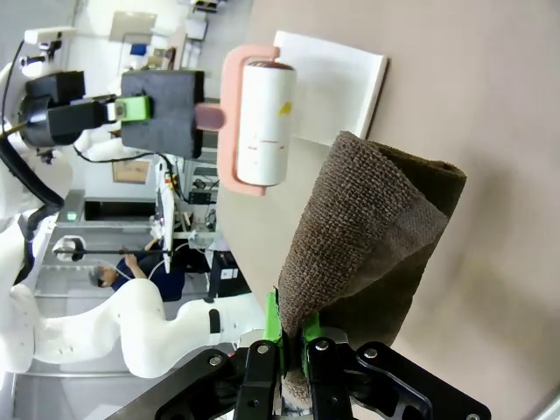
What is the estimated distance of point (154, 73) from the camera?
0.880 ft

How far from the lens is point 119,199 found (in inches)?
202.62

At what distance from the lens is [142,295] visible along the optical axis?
2.255 ft

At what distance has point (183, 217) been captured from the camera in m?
2.193

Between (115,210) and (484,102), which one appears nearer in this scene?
(484,102)

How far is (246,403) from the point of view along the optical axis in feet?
0.258

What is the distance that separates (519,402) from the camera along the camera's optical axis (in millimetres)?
152

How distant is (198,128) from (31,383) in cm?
332.7

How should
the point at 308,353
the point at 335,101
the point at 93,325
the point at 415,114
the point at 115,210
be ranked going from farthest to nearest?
the point at 115,210, the point at 93,325, the point at 335,101, the point at 415,114, the point at 308,353

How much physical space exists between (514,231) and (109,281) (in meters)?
2.715

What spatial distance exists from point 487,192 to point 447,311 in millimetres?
99

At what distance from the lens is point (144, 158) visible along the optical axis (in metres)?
2.618

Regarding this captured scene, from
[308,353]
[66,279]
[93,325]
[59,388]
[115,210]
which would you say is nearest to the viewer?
[308,353]

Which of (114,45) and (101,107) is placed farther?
(114,45)

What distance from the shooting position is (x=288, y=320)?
0.114m

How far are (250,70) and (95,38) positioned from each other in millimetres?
5568

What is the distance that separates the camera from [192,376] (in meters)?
0.088

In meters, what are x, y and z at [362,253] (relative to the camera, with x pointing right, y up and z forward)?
(0.029, -0.013, 0.111)

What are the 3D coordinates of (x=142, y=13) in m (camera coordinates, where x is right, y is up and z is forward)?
(-2.258, 3.332, 4.151)

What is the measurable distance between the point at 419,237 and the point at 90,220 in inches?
228.12

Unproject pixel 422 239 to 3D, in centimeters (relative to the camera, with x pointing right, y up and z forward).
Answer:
(5.8, -0.9, 12.2)

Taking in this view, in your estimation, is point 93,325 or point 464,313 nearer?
point 464,313

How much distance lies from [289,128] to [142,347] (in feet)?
1.686
